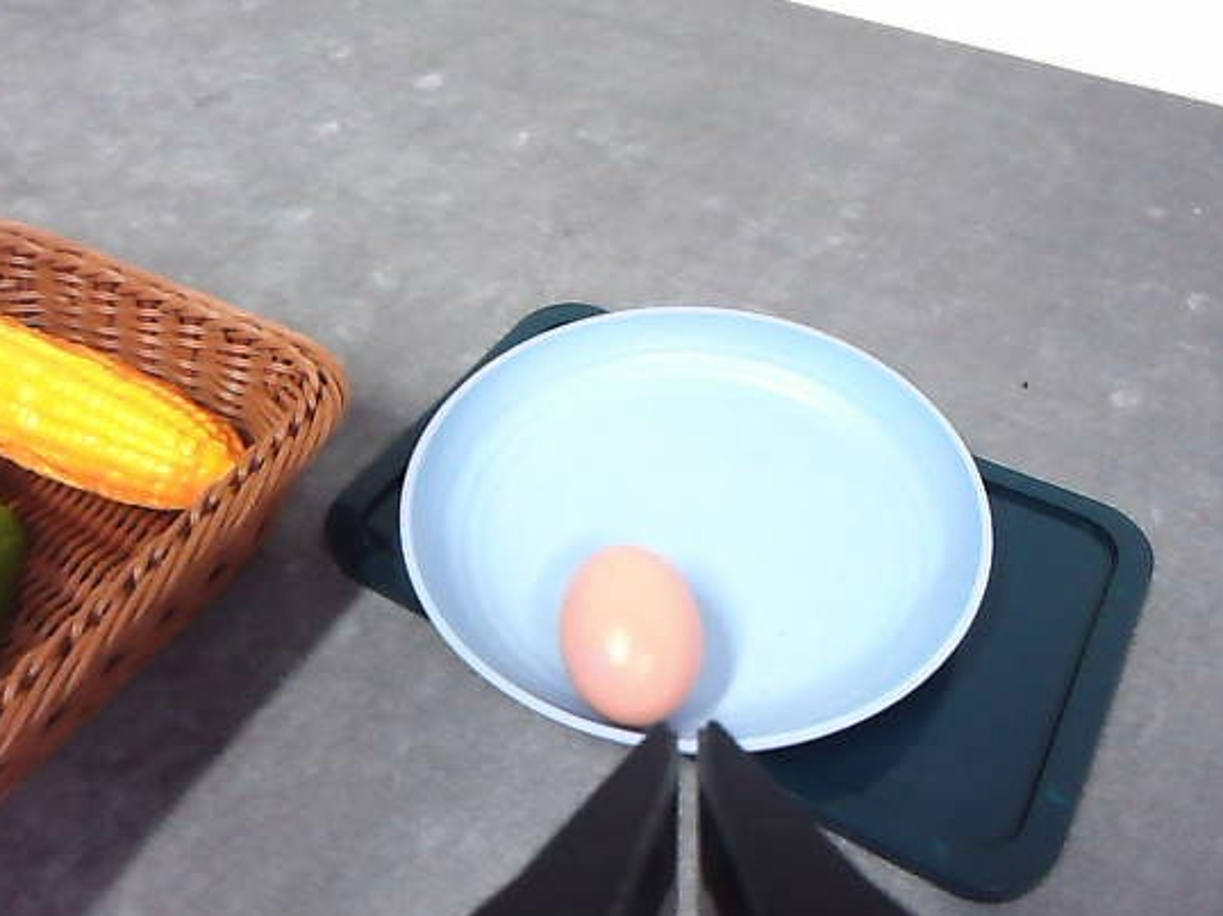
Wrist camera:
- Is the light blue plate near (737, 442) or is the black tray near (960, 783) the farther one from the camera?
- The light blue plate is farther.
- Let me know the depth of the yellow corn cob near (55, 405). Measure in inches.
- Its depth is about 13.3 inches.
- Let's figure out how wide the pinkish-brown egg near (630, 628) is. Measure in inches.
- 1.7 inches wide.
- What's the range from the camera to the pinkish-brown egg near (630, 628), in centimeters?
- 29.7 centimeters or so.
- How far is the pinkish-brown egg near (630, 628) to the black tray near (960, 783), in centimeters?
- Best guess: 11.3 centimeters.
